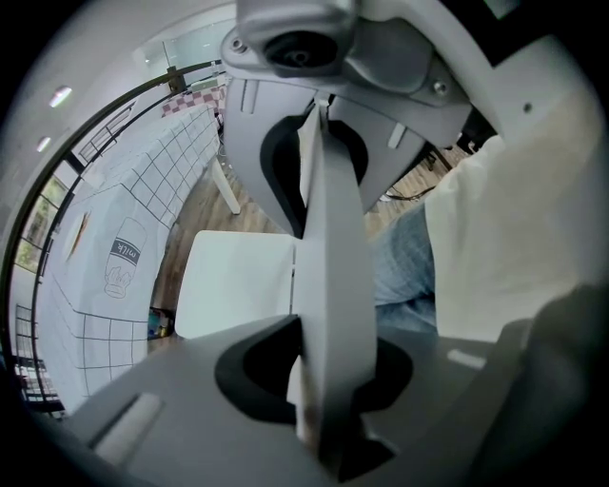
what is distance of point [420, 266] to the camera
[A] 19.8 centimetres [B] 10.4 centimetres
[A]
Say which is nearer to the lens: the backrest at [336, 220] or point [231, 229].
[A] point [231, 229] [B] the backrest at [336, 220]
[B]
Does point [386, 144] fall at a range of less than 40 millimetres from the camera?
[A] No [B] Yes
[A]
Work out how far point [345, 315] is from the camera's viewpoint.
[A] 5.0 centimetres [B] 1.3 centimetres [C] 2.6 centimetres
[A]
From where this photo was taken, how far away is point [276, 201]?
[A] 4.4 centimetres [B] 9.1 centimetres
[B]
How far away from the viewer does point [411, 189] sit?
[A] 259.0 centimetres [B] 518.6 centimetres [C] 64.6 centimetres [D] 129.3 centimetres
[D]
